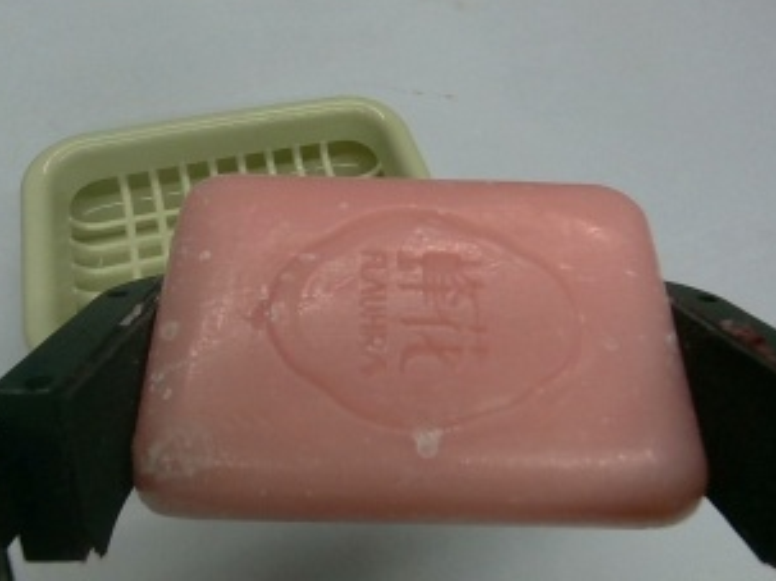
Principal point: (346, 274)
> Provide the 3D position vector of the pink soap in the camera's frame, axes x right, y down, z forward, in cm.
(1.0, 1.0, 7.4)
